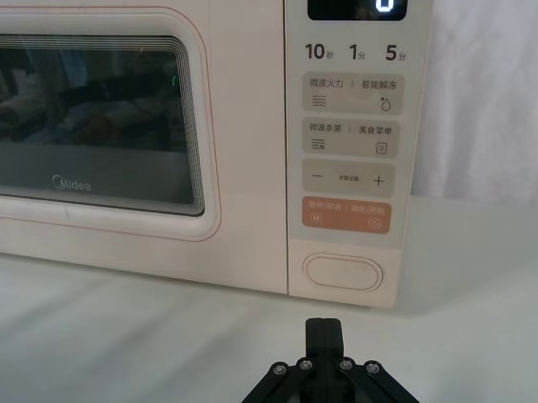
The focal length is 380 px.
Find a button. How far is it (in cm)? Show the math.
Location: (343, 272)
Edge pixels: (303, 267), (381, 276)
Span in the image = sqrt((381 - 303)**2 + (276 - 267)**2) = 79 px
Real span ~ 5.6 cm
Distance = focal length * real span / span in the image = 380 * 5.6 / 79 = 26.9 cm
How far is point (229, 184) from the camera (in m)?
0.26
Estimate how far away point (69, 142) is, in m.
0.28
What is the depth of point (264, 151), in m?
0.24
